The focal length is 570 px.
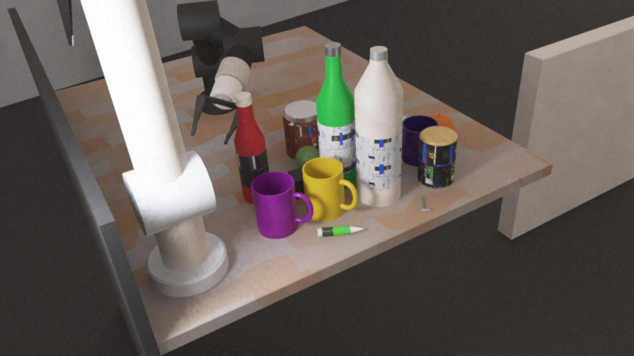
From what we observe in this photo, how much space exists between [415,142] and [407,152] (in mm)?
38

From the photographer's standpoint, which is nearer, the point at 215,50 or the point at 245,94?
the point at 245,94

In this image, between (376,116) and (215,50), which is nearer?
(376,116)

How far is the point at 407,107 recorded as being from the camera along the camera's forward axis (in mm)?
1455

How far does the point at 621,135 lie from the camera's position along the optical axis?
238.8 cm

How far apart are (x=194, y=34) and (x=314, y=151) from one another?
0.379 meters

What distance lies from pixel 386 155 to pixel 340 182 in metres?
0.100

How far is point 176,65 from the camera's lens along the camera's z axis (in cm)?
177.7

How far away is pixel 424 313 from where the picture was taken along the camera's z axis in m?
2.046

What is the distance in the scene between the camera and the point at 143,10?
772 mm

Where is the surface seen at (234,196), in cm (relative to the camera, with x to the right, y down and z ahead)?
(-17.2, 3.8, 118.5)

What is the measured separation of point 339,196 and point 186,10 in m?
0.547

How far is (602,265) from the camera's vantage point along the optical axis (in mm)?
2189

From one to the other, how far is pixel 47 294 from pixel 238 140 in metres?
1.575

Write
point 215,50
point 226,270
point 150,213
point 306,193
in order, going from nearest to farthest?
point 150,213 < point 226,270 < point 306,193 < point 215,50

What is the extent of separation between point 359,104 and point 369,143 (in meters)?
0.078

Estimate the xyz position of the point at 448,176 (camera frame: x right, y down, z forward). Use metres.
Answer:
(0.266, -0.004, 1.146)

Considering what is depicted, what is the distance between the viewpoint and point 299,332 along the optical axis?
2013 millimetres

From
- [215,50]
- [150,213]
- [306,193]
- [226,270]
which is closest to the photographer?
[150,213]

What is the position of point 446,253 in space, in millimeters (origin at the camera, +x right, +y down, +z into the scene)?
(524, 307, 2295)

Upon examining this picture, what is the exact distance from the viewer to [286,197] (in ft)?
3.348

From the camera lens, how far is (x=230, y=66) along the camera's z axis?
4.028ft

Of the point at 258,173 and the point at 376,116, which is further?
the point at 258,173
